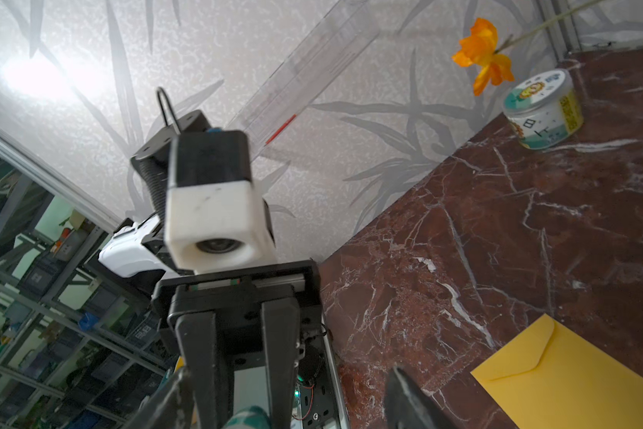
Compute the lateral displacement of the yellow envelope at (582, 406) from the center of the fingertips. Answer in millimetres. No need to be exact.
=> right 285
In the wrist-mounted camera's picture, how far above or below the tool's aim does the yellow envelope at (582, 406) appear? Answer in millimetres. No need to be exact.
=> down 168
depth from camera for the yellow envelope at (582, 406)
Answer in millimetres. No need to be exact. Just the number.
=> 252
